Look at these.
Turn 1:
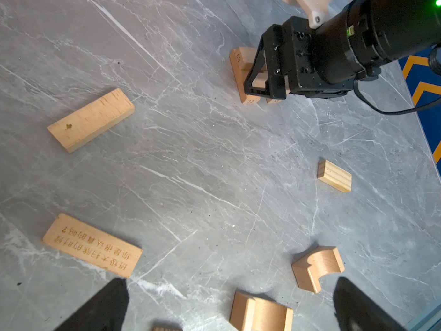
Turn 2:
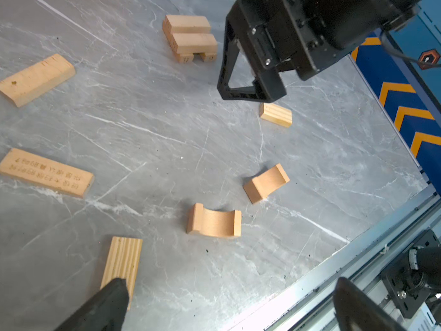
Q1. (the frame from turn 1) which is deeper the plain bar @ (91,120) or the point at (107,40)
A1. The point at (107,40), I'd say.

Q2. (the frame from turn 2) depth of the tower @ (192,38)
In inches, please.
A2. 13.9 inches or so.

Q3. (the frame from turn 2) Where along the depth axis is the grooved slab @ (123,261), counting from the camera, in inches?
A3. Around 8.6 inches.

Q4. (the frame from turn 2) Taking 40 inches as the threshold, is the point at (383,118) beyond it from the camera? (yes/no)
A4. no

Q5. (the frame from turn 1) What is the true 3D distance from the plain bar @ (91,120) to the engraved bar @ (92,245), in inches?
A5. approx 4.3 inches

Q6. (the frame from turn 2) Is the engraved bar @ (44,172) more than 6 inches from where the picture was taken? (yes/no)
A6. yes

